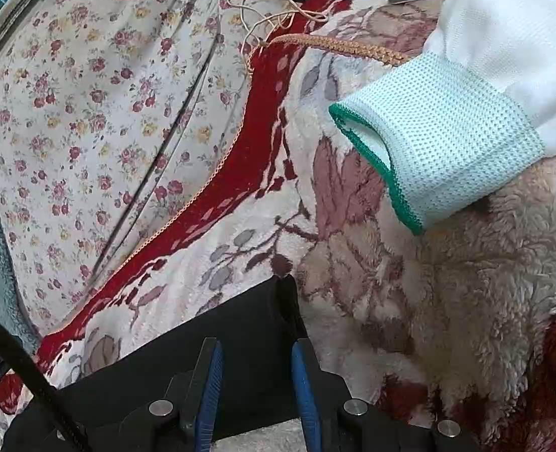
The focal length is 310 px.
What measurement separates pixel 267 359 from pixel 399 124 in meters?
0.137

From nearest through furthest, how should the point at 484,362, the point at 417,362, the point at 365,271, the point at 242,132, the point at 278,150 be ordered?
1. the point at 484,362
2. the point at 417,362
3. the point at 365,271
4. the point at 278,150
5. the point at 242,132

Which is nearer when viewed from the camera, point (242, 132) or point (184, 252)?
point (184, 252)

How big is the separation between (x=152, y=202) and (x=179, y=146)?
0.340ft

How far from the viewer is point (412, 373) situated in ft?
0.437

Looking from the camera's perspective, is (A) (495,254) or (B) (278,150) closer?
(A) (495,254)

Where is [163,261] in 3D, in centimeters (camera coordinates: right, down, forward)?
(-15.2, 4.6, 39.4)

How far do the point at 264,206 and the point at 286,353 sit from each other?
21.3 centimetres

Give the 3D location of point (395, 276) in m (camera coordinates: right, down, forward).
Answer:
(0.062, 0.025, 0.154)

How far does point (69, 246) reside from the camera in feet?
1.649

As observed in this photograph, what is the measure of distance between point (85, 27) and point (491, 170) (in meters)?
0.628

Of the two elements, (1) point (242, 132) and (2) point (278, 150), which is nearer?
(2) point (278, 150)

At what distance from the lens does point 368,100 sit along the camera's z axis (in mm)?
114

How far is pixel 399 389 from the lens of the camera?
0.431 ft

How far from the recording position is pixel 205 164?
476 millimetres

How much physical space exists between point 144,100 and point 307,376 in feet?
1.704

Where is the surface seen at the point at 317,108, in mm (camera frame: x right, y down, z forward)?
(33, -99, 245)

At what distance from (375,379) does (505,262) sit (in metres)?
0.096

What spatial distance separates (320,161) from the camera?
0.254m

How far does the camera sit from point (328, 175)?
0.799ft

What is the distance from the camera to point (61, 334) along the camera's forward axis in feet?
1.764

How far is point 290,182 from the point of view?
1.116 feet

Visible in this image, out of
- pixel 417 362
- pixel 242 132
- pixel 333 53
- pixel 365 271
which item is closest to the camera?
pixel 417 362
